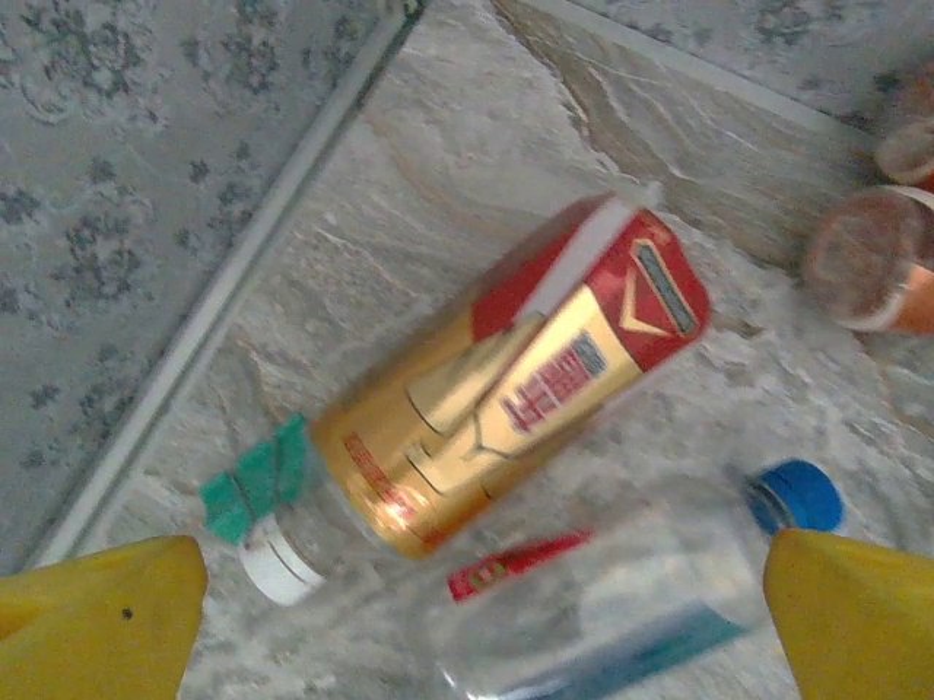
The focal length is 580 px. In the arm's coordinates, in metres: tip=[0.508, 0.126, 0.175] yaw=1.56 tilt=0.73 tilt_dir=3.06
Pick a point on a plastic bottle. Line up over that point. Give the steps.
Plastic bottle: at (575, 616)
Spot straight below the gripper: (458, 538)
Gap right in the image ≈ 0.041 m
Gap up in the image ≈ -0.026 m
Image right, in the arm's axes = (cos(yaw), sin(yaw)) = (cos(1.56), sin(1.56)) = (0.011, 1.000)
Image up, in the arm's axes = (-sin(yaw), cos(yaw)) = (-1.000, 0.011)
Move = gap right * image right + gap up * image up = 0.041 * (0.011, 1.000) + (-0.026) * (-1.000, 0.011) = (0.026, 0.041) m
New position = tip + move = (0.508, 0.126) + (0.026, 0.041) = (0.534, 0.167) m
Length of the move = sqrt(0.026^2 + 0.041^2) = 0.049 m
Already lined up (within 0.02 m)? 0.049 >= 0.02, so no
